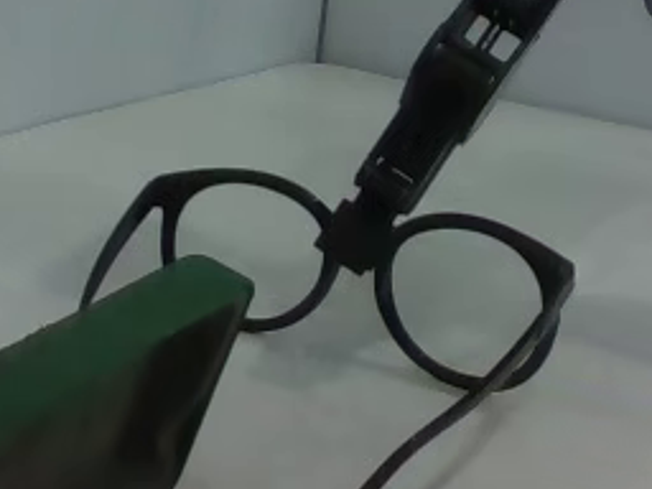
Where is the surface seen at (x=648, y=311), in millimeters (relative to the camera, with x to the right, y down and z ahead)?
(120, 25, 599)

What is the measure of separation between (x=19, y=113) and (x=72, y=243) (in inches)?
5.96

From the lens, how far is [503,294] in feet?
1.960

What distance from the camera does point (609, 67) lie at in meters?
0.909

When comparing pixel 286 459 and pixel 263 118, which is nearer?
pixel 286 459

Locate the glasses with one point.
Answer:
(469, 299)

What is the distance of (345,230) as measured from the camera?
496 millimetres

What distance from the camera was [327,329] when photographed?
21.20 inches

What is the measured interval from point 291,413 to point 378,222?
0.068 meters

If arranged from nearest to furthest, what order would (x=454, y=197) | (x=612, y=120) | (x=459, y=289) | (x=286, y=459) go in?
1. (x=286, y=459)
2. (x=459, y=289)
3. (x=454, y=197)
4. (x=612, y=120)

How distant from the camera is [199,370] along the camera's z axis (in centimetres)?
34.3

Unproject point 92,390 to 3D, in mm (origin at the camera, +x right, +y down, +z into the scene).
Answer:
(-44, 28, 290)

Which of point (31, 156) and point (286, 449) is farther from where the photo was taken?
point (31, 156)

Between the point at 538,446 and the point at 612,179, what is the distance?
338 millimetres

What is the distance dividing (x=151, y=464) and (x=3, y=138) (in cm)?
38.8

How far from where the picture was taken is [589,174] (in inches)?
31.14

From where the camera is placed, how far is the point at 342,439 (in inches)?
17.99

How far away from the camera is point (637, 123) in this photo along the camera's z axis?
0.910 m
